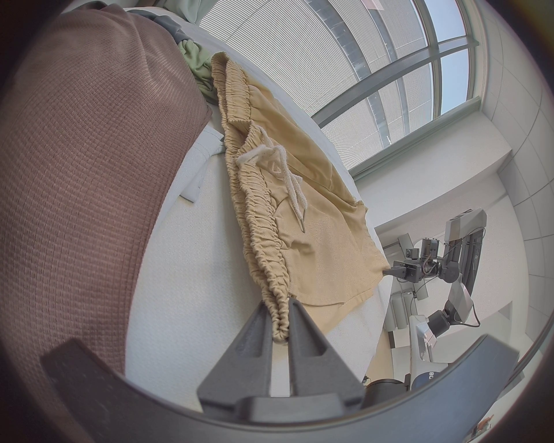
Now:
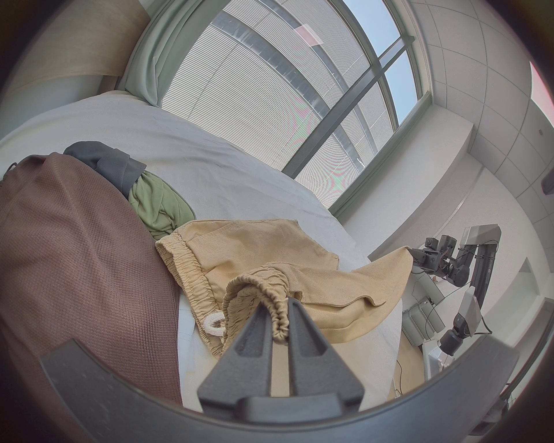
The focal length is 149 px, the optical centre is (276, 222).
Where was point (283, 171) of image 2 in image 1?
[312, 118]
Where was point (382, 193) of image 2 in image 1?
[401, 174]
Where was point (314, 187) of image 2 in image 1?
[336, 144]
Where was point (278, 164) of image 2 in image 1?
[307, 110]
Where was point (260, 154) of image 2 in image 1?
[289, 95]
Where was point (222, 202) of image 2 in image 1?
hidden
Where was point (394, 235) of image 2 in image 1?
[399, 220]
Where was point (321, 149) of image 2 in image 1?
[354, 109]
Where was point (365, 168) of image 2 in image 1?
[391, 144]
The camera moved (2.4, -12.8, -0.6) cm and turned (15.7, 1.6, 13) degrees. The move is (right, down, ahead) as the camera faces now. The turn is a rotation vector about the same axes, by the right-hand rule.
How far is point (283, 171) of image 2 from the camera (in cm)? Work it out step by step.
Same point in image 1: (312, 118)
Lens distortion: too large to triangulate
Estimated depth ≈ 153.3 cm
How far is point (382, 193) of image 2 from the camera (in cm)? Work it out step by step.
Same point in image 1: (401, 174)
Lens distortion: too large to triangulate
Estimated depth ≈ 179.6 cm
